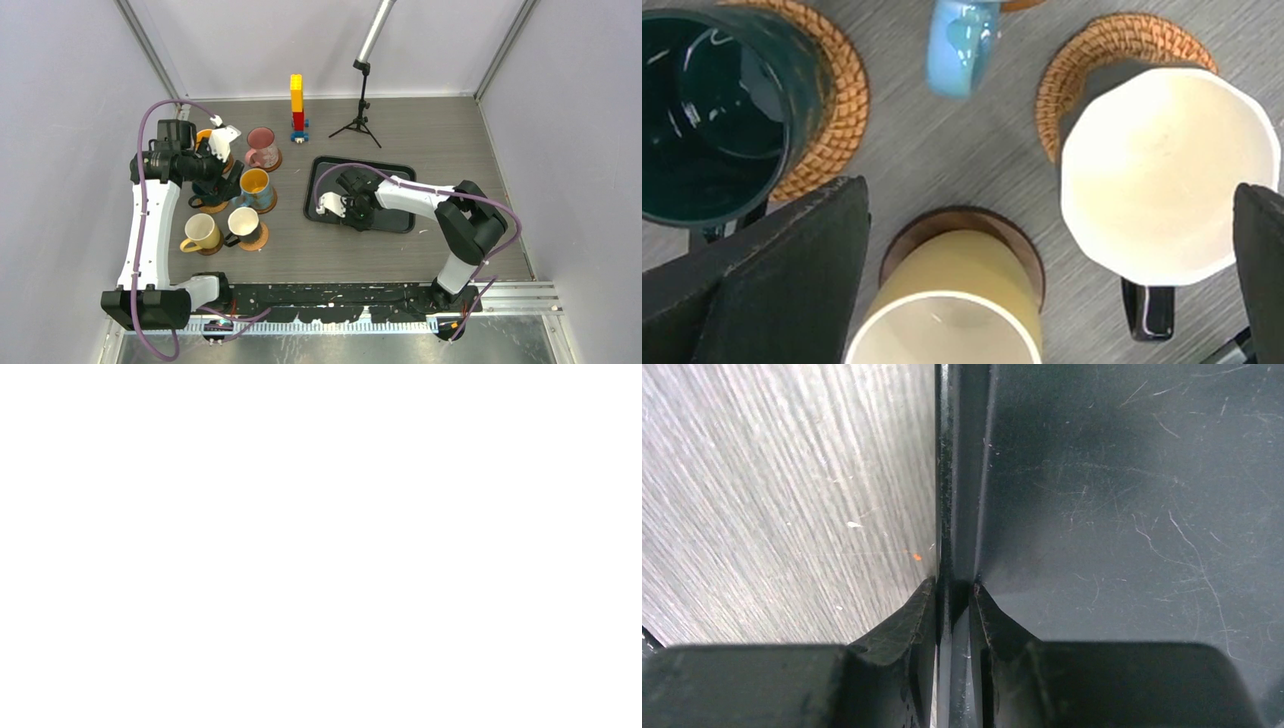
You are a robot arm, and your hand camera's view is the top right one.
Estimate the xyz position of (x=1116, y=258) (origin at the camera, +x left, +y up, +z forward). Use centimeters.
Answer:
(-5.8, -2.8, 26.6)

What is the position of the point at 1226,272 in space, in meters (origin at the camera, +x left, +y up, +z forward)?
(-0.149, -0.051, 0.390)

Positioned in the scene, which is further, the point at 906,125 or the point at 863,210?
the point at 906,125

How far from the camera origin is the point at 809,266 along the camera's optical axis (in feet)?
0.397

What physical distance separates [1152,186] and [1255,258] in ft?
0.510

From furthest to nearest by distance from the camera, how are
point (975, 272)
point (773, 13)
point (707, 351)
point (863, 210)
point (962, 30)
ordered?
point (773, 13) > point (975, 272) > point (962, 30) > point (863, 210) > point (707, 351)

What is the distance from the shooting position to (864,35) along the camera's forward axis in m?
0.371

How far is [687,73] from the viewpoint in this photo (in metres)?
0.364

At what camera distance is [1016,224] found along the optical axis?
39.3 cm

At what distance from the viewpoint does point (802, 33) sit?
34.7 cm

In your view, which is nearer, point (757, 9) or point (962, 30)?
point (962, 30)

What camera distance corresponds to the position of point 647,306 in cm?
8.6

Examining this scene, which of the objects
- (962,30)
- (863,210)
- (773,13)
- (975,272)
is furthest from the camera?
(773,13)

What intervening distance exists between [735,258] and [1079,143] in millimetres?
170

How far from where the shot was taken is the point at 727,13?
30.6cm

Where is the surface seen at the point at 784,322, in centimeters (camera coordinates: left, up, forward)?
(2.6, -2.0, 11.2)

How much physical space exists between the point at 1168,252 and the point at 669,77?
0.804 feet

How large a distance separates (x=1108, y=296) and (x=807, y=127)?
192 millimetres

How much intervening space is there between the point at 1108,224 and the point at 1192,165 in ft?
0.140

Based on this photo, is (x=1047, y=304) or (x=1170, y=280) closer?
(x=1170, y=280)

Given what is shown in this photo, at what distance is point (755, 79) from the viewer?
1.241ft

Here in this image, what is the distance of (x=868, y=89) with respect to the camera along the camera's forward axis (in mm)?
377

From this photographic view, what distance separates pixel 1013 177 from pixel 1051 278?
2.47 inches
